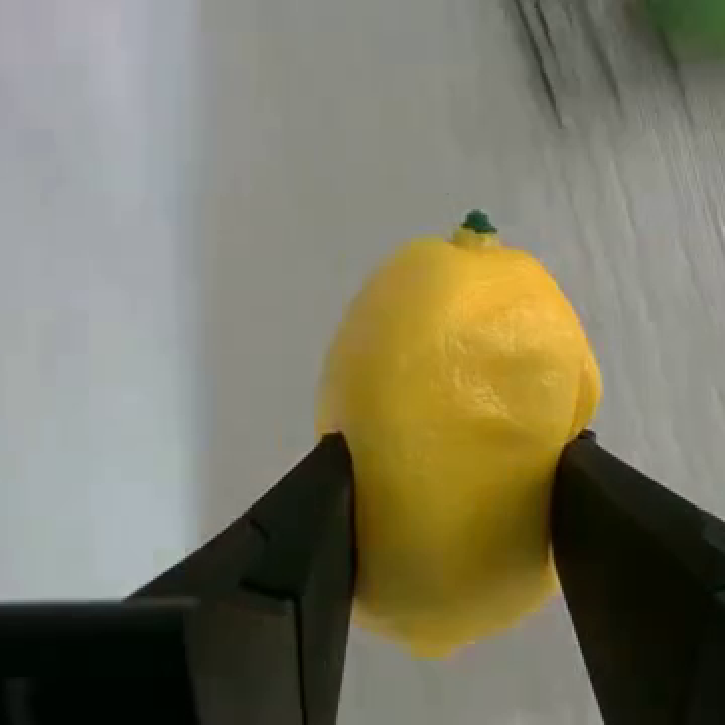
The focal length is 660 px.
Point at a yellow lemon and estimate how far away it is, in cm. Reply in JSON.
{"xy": [462, 385], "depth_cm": 9.6}
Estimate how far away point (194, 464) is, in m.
0.232
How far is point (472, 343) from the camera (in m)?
0.098
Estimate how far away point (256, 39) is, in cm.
28.2
